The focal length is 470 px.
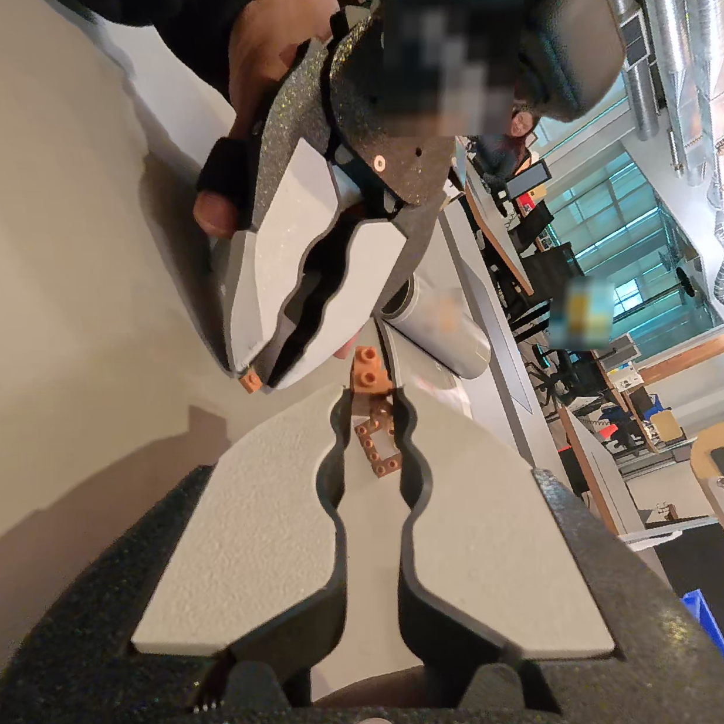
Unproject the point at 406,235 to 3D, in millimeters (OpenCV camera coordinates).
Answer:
(22, -57, 233)

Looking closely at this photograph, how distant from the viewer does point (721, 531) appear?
2.151 metres

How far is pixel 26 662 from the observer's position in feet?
0.187

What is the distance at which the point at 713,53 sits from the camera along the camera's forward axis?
16.031ft

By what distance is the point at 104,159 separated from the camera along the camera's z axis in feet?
0.700

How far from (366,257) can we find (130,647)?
0.185 metres

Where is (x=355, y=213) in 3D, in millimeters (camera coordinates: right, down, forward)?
(-2, -66, 230)

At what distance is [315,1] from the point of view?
23.8cm

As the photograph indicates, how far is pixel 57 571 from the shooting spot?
11.6 centimetres

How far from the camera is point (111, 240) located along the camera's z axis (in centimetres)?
19.3

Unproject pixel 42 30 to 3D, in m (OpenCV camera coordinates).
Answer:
(-0.134, -0.137, 0.226)

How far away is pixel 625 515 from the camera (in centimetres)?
176.8

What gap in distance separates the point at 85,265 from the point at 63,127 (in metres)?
0.067

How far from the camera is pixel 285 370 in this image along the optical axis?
0.211m
